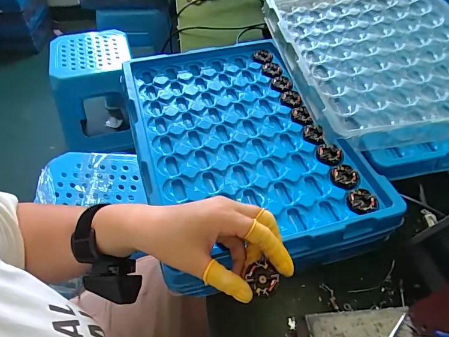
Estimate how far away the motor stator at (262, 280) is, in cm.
30.0
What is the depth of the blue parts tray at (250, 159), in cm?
47.4
